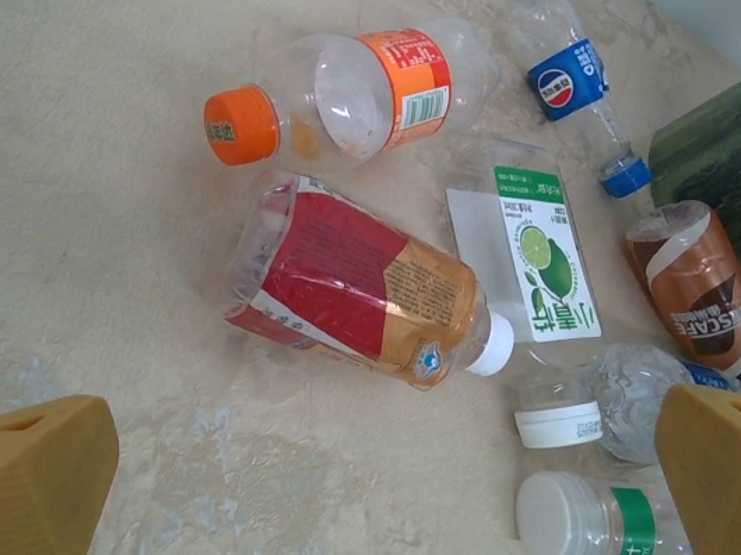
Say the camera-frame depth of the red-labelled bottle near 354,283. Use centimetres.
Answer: Approximately 20 cm
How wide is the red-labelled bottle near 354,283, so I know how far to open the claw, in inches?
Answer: Approximately 2 in
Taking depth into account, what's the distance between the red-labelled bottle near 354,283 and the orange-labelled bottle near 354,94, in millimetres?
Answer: Approximately 86 mm
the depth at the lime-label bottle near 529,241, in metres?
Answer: Approximately 0.28 m
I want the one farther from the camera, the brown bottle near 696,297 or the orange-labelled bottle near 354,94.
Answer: The brown bottle
